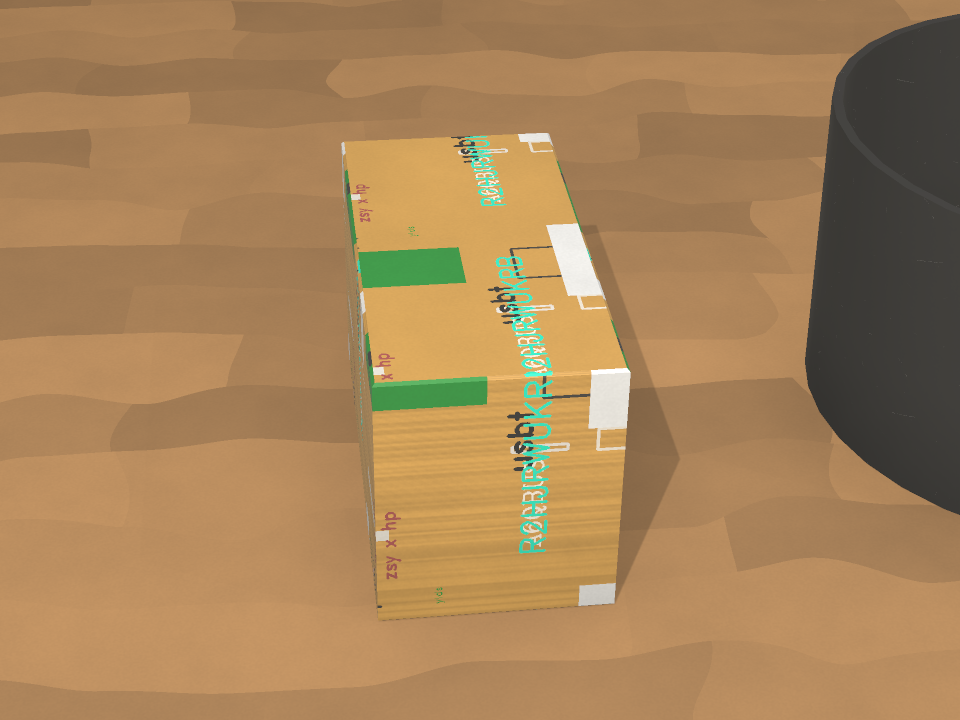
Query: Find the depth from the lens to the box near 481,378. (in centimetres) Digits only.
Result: 43.5
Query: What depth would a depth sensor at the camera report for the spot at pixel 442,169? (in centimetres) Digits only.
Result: 52.6
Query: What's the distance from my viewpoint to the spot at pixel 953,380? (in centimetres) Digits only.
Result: 49.6
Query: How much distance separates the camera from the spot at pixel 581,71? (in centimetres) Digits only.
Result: 77.1
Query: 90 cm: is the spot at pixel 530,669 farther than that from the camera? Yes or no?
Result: no
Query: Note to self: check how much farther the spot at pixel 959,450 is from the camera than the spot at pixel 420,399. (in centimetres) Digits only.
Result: 6.9
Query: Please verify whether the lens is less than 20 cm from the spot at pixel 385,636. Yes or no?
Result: no
